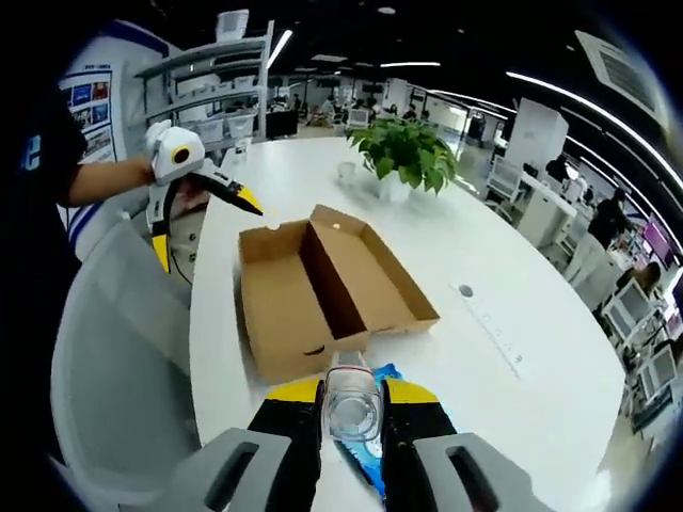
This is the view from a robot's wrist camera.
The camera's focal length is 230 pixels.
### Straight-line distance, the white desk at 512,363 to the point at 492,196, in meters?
3.305 m

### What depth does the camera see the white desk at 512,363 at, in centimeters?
36.0 cm

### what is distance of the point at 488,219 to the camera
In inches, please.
32.8 in

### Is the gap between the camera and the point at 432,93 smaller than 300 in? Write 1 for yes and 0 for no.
1

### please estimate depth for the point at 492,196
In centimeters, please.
278.9 cm

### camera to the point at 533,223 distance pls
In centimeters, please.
223.3 cm

